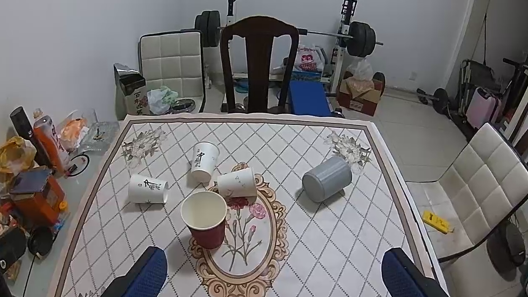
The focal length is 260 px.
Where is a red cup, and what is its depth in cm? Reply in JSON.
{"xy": [205, 219], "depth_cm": 46.0}
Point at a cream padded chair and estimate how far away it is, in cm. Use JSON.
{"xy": [482, 187], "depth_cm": 84.5}
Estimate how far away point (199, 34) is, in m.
1.284
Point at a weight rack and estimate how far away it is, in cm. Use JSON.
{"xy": [349, 31], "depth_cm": 190.9}
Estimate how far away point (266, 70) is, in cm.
133.3
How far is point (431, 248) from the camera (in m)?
0.542
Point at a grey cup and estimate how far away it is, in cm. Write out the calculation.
Pixel: (325, 178)
Edges: (305, 193), (349, 166)
Span in the image = √((349 − 305)² + (193 − 166)²) = 52 px
Physical span ≈ 12.5 cm
Depth = focal length × physical span ÷ span in the image = 260 × 12.5 ÷ 52 = 62.5 cm
